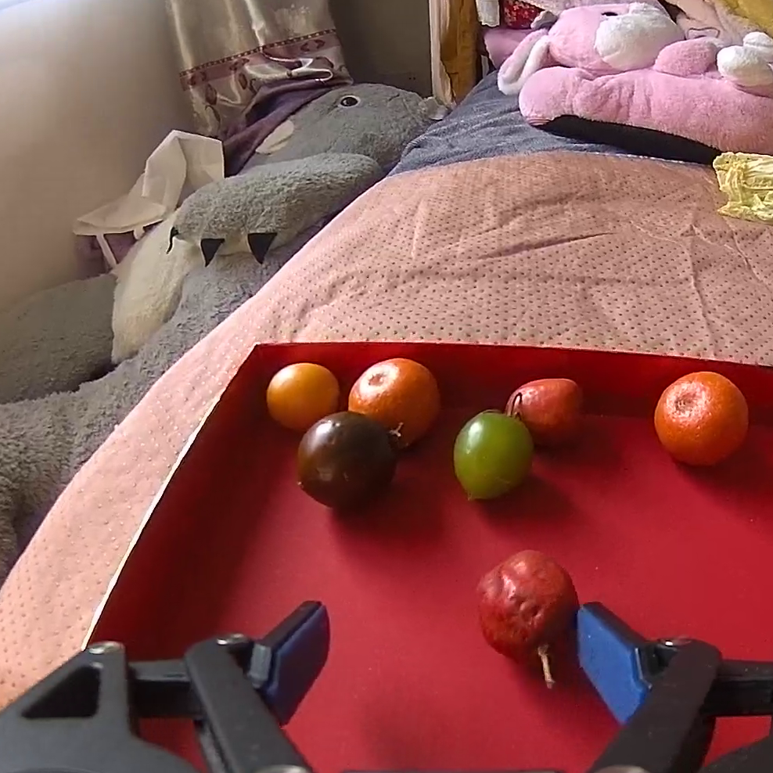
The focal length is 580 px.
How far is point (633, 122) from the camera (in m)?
0.529
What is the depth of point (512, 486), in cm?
22.2
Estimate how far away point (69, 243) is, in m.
0.974
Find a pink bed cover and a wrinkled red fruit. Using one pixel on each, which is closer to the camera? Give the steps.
Pink bed cover: at (562, 264), depth ~ 37.6 cm
Wrinkled red fruit: at (526, 602), depth ~ 16.4 cm
Compare the depths: 16.4 < 37.6
Answer: wrinkled red fruit
